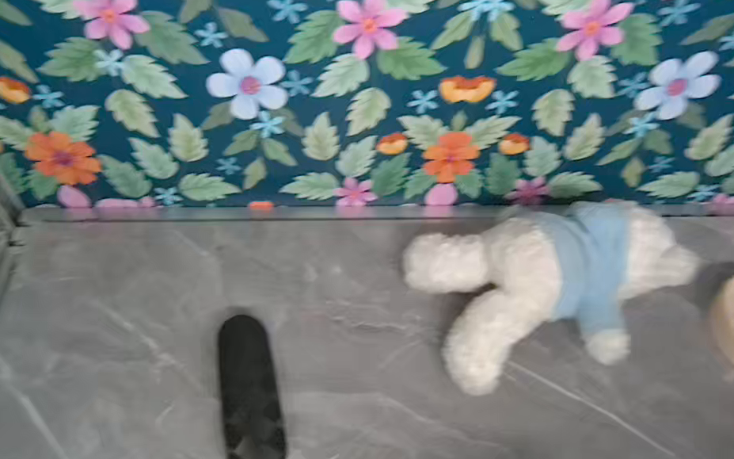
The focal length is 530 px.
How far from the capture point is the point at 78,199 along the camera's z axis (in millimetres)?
695

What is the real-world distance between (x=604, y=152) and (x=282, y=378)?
0.484m

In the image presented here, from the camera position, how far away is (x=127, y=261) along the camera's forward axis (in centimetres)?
65.9

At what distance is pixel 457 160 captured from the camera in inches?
27.27

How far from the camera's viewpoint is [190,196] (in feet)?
2.310

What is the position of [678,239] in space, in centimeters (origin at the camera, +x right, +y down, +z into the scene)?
(41.9, 1.2, 73.0)

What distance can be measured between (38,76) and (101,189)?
164 mm

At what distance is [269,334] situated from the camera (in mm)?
611

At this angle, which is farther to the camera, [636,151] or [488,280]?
[636,151]

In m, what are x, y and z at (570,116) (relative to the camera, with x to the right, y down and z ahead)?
(0.246, -0.128, 0.651)

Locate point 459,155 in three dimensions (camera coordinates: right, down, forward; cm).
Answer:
(11.7, -8.9, 68.6)

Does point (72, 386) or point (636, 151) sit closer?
point (72, 386)

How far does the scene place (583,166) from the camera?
0.714m

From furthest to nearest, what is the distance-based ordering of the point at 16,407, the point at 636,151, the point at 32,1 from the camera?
the point at 636,151 → the point at 16,407 → the point at 32,1

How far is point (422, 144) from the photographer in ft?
2.187

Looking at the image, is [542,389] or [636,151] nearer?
[542,389]

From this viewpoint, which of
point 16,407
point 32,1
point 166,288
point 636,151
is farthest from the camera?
point 636,151

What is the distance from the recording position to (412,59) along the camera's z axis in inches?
22.58

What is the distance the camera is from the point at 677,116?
660mm

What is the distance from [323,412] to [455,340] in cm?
15.7

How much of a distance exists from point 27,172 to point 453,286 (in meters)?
0.540

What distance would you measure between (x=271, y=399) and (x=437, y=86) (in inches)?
14.33

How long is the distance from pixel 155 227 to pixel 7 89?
22.0cm
